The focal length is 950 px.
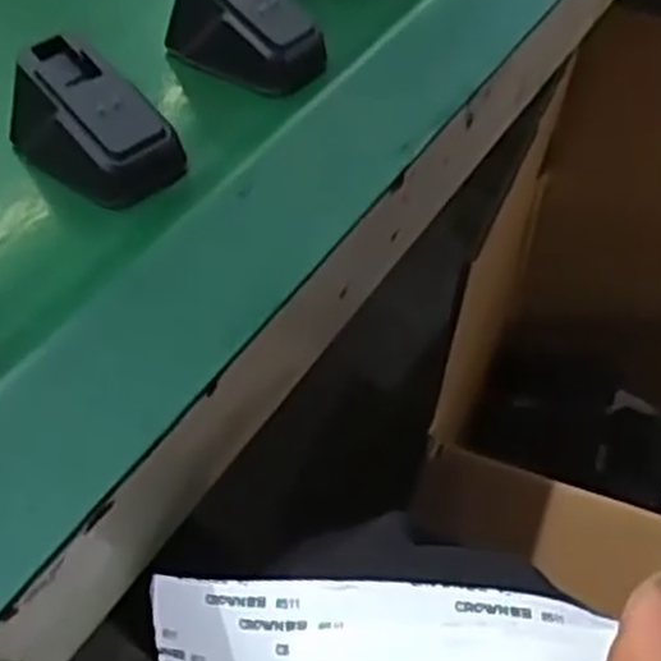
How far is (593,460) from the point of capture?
3.311 ft

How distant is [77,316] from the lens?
313 mm

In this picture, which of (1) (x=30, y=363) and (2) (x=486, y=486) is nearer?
(1) (x=30, y=363)

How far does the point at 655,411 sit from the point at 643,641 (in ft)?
2.973

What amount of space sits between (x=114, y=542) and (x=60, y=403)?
0.047 m

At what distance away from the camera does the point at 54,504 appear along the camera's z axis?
0.275 meters

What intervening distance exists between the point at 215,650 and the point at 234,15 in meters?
0.267

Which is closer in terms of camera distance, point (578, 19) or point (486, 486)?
point (578, 19)

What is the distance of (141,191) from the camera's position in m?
0.367

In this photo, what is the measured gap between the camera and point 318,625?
255 millimetres

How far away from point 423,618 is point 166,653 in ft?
0.286

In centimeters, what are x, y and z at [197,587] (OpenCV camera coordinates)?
(-3.9, 7.5, 27.8)

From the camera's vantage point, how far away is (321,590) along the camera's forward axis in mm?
259

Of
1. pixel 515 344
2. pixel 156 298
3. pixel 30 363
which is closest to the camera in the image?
pixel 30 363

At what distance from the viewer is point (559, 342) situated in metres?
0.976

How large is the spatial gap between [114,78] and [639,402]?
2.596ft

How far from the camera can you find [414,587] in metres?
0.259

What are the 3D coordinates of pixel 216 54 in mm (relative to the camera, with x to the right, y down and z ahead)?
(-51, -123, 422)

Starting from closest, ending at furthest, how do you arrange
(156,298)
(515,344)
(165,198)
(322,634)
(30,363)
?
1. (322,634)
2. (30,363)
3. (156,298)
4. (165,198)
5. (515,344)

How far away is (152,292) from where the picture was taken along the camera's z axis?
33.7cm

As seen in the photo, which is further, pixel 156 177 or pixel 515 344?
pixel 515 344

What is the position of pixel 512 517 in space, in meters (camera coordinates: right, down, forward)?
(0.132, 0.135, 0.685)

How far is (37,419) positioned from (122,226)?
0.323 ft
